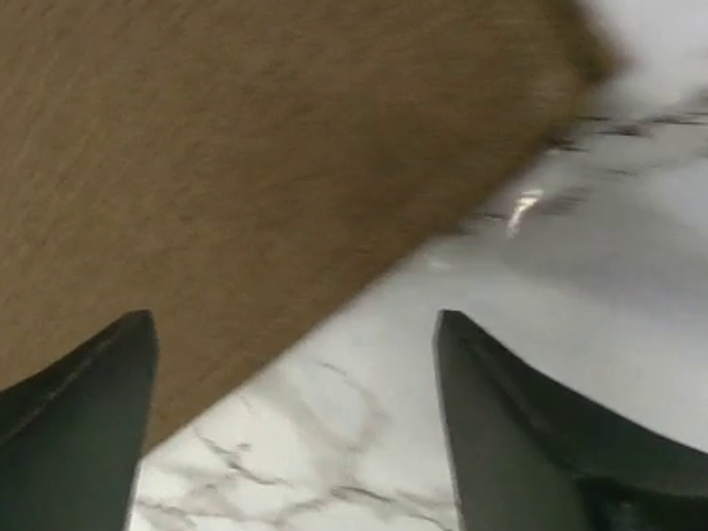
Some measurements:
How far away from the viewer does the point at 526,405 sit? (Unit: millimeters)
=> roughly 96 millimeters
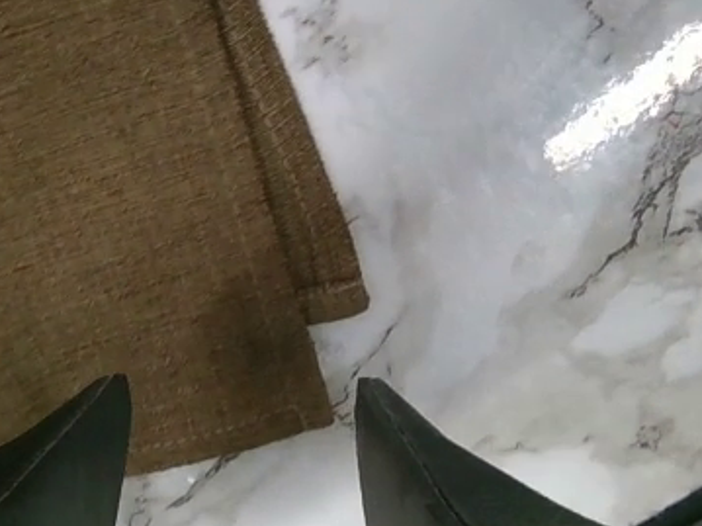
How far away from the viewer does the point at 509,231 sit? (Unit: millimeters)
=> roughly 177 millimeters
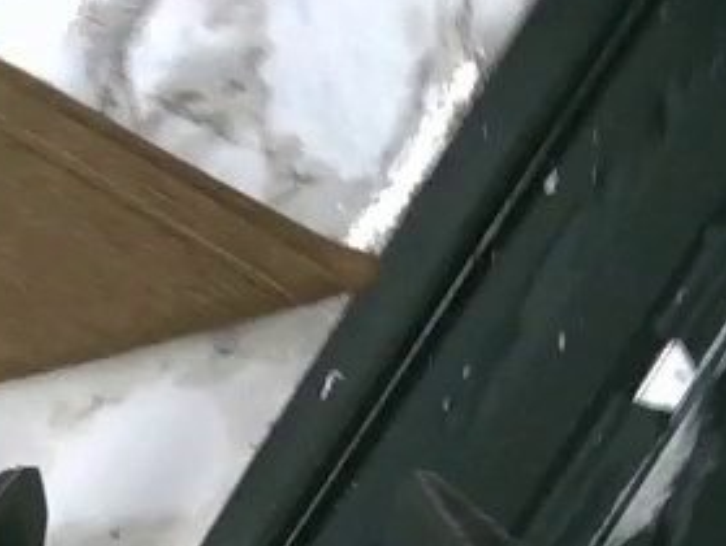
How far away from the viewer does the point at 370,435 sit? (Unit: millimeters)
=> roughly 232 millimeters
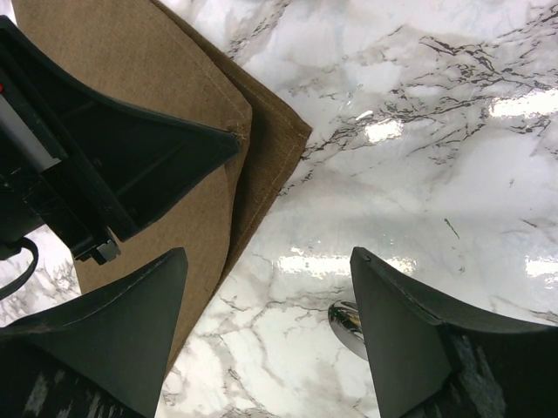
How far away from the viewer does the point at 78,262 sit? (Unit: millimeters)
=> roughly 413 millimeters
